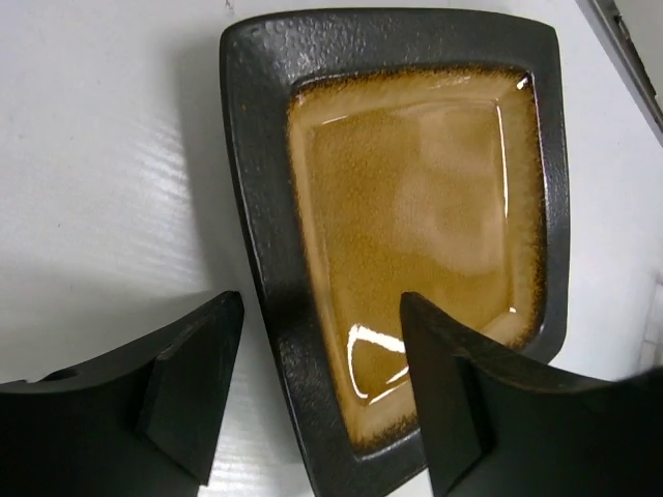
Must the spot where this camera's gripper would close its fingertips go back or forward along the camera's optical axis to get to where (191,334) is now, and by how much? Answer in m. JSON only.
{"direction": "back", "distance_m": 0.048}

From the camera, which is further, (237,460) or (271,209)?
(237,460)

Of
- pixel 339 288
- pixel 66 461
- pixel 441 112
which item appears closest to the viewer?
pixel 66 461

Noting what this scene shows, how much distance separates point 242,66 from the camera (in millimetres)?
119

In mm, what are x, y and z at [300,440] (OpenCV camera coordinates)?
(-12, 68, 148)

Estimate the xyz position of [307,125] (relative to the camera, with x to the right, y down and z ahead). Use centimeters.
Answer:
(-1.0, -4.6, 14.5)

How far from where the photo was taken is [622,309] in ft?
1.214

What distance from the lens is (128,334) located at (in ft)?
0.432

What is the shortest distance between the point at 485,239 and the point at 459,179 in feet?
0.127

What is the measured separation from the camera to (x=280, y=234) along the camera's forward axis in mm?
134

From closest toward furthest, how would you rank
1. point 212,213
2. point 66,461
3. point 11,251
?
point 66,461 → point 11,251 → point 212,213

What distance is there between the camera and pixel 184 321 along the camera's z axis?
0.111 metres

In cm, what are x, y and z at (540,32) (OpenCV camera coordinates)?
(10.3, -11.1, 20.0)

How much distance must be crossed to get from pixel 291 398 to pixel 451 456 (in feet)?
0.226

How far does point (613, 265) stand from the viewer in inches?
13.67

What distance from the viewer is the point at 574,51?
27.1 centimetres

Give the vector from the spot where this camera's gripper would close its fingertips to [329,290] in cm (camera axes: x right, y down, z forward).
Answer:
(0.4, -0.2, 1.3)

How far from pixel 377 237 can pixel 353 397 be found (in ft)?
0.228

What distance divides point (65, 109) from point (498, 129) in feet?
0.623

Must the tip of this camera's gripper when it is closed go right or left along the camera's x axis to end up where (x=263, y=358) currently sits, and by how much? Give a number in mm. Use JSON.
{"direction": "left", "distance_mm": 22}

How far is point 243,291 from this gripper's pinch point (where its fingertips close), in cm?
2.9

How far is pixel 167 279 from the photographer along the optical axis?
0.449 ft

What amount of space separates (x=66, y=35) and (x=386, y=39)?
0.338ft

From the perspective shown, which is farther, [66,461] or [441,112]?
[441,112]

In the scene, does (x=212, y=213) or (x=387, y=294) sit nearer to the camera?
(x=212, y=213)

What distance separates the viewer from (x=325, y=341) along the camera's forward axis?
155mm

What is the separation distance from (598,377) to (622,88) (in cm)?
24.5
